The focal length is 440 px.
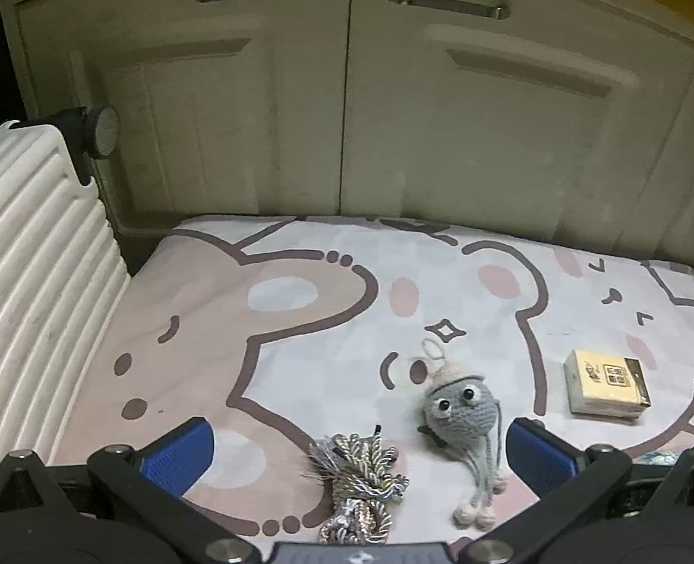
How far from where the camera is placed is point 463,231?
19.26 inches

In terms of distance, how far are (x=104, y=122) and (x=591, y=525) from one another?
1.444ft

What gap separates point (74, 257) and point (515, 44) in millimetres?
437

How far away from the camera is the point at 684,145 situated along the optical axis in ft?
1.246

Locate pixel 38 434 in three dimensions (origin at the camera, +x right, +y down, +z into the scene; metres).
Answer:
(-0.252, 0.117, 0.280)

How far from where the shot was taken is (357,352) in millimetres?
374

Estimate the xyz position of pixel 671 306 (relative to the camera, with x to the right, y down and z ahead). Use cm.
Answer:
(39.7, 2.1, 43.7)

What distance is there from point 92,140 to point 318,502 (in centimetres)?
35.6

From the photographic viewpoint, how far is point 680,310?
43.4 cm

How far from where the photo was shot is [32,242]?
27.7 centimetres

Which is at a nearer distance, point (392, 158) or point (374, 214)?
point (392, 158)

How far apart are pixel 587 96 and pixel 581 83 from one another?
0.64 inches

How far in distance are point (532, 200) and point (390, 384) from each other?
275 millimetres

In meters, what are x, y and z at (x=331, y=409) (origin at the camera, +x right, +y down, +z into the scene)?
(-0.012, 0.099, 0.333)

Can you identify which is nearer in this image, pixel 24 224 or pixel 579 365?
pixel 24 224

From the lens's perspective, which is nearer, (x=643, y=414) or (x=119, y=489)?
(x=119, y=489)

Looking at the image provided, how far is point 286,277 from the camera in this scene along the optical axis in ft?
1.428

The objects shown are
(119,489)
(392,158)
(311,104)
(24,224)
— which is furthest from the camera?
(392,158)

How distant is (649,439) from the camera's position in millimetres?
313

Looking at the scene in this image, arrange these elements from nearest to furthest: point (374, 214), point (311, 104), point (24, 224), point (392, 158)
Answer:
point (24, 224) → point (311, 104) → point (392, 158) → point (374, 214)

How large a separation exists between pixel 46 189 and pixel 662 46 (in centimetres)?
56.9

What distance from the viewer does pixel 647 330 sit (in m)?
0.411

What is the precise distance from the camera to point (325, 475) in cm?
29.2
